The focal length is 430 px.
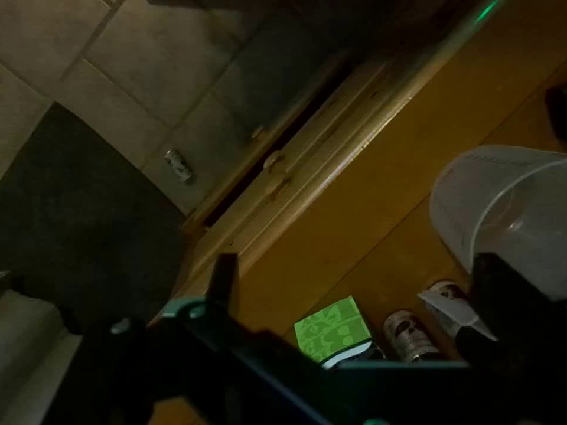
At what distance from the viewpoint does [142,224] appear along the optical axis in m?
1.32

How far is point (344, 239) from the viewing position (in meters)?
0.43

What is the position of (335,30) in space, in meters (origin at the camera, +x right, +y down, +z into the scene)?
(0.138, -0.487, 1.168)

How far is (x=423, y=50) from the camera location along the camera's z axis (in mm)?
439

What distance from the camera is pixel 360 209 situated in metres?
0.42

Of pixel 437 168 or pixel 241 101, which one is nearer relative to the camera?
pixel 437 168

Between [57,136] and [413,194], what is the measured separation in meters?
1.13

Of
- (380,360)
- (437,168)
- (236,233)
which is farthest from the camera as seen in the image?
(236,233)

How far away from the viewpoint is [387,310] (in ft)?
1.52

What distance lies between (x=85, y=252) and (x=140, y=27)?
0.69 metres

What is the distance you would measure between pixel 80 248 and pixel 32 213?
0.17m

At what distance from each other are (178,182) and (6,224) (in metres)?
0.55

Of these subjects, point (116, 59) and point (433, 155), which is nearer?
point (433, 155)

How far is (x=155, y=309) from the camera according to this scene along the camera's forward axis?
141.6 cm

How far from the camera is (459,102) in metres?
0.40

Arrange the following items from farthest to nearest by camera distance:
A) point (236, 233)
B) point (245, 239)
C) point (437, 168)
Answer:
point (236, 233) > point (245, 239) > point (437, 168)

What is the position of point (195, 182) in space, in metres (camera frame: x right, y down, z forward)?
(-0.262, -0.089, 1.286)

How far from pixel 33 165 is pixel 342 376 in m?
1.39

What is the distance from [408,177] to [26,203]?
4.078 ft

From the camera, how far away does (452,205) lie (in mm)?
368

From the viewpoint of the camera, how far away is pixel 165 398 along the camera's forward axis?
11.4 centimetres

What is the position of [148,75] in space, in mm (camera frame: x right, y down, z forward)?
(-370, -377, 1183)

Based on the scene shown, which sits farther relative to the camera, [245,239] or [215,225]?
[215,225]
